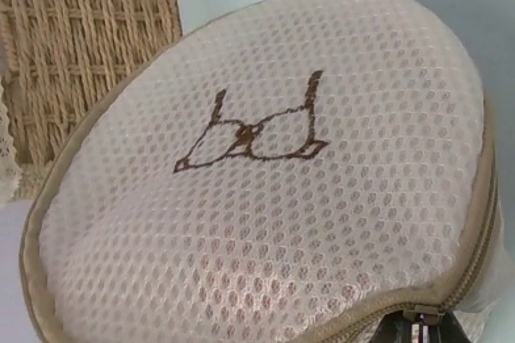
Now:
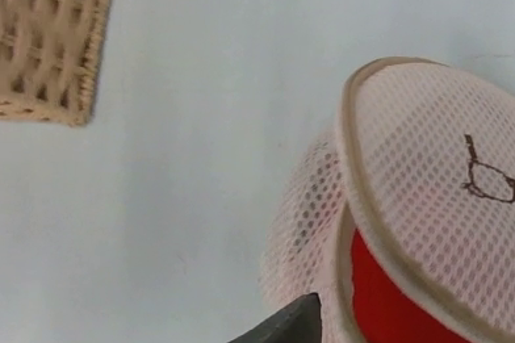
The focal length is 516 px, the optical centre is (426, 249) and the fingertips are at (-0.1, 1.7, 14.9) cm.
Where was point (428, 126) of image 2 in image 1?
[185, 106]
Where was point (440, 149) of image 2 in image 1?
[181, 127]
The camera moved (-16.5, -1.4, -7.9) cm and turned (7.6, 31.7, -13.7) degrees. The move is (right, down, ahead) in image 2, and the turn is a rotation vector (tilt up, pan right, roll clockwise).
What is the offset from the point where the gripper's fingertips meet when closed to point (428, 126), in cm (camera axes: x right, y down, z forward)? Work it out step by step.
Same point in image 1: (185, 106)
Lens distortion: small
Without the rotation = (185, 106) rotated by (-7.6, -31.7, 13.7) degrees = (-251, -7)
Disparity in x = -251 - 428 = -679 px
Pixels from centre = -251 - 426 = -677 px
Depth = (focal length × move right - pixels from centre × move ahead) / disparity = (516 × (-16.5) - (-677) × (-7.9)) / (-679) = (-8514 - 5348.3) / (-679) = -13862.3 / (-679) = 20.4 cm
Right of the camera = (x - centre x) × depth / focal length = (428 - 426) × 20.4 / 516 = 0.1 cm
Down from the camera = (y - centre y) × depth / focal length = (126 - 249) × 20.4 / 516 = -4.9 cm
Offset = (right, down, depth) - fingertips = (0.1, -4.9, 20.4) - (-0.1, 1.7, 14.9) = (0.2, -6.6, 5.5) cm
Between the fingers? no
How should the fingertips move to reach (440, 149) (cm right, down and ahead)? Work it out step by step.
Same point in image 1: (181, 127)
Lens distortion: small
Without the rotation = (181, 127) rotated by (-7.6, -31.7, 13.7) degrees = (-275, 18)
Disparity in x = -275 - 440 = -715 px
Pixels from centre = -275 - 426 = -701 px
Depth = (focal length × move right - pixels from centre × move ahead) / disparity = (516 × (-16.5) - (-701) × (-7.9)) / (-715) = (-8514 - 5537.9) / (-715) = -14051.9 / (-715) = 19.7 cm
Right of the camera = (x - centre x) × depth / focal length = (440 - 426) × 19.7 / 516 = 0.5 cm
Down from the camera = (y - centre y) × depth / focal length = (149 - 249) × 19.7 / 516 = -3.8 cm
Offset = (right, down, depth) - fingertips = (0.5, -3.8, 19.7) - (-0.1, 1.7, 14.9) = (0.6, -5.5, 4.8) cm
Between the fingers? no
